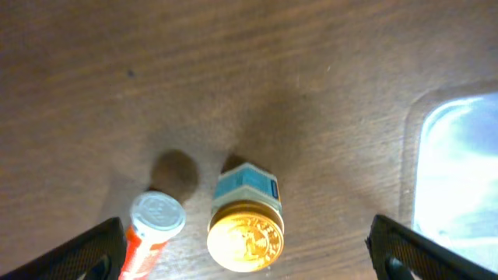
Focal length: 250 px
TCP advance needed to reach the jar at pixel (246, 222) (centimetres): 2.5
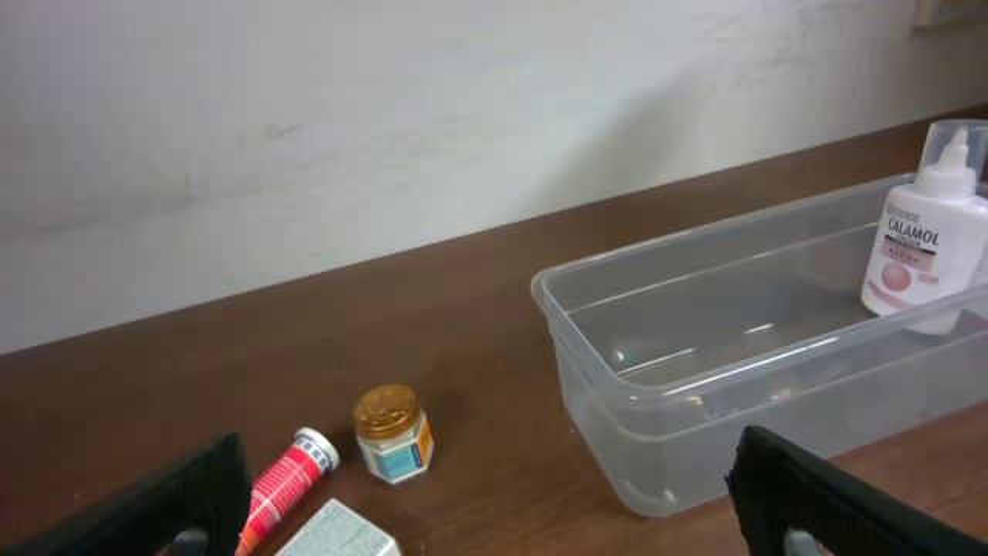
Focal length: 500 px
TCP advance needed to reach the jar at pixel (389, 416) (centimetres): 15.8
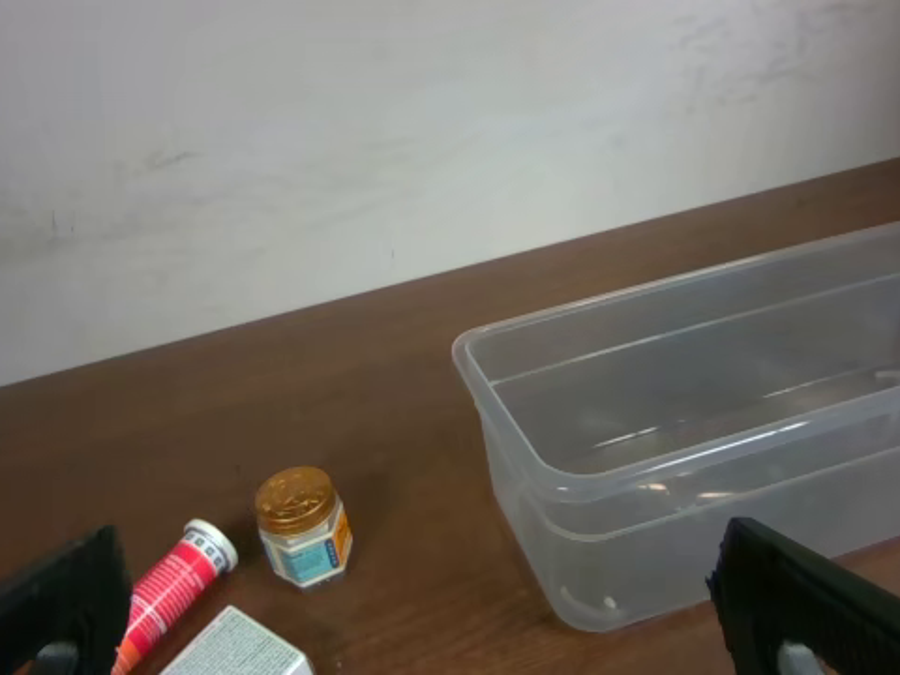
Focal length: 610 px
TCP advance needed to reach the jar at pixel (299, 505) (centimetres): 15.9
